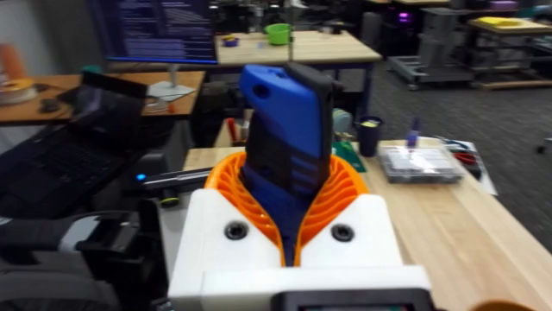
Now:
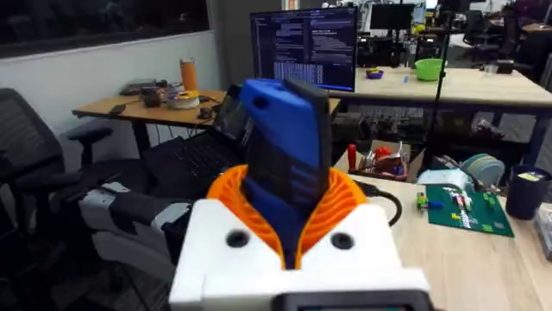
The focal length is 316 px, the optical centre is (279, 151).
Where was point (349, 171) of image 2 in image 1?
[233, 143]
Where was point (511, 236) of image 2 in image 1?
[365, 171]
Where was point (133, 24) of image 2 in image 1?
out of view
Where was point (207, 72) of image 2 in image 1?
[31, 53]
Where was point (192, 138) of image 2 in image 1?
[47, 139]
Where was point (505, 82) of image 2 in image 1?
[339, 42]
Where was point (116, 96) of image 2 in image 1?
out of view
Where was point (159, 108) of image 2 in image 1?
out of view
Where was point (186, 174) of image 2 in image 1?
[55, 183]
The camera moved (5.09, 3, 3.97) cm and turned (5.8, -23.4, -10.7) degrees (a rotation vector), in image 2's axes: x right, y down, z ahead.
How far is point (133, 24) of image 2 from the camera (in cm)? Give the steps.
Match in image 1: out of view, so can't triangulate
Depth ~ 247.5 cm
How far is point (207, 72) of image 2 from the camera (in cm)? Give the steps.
Match in image 1: (31, 53)
Lens distortion: small
Corrected for the turn = (31, 53) rotated by (-5.8, 23.4, 10.7) degrees = (213, 77)
Disparity in x = 213 - 207 = 6 px, too small to triangulate
Depth ~ 330.2 cm
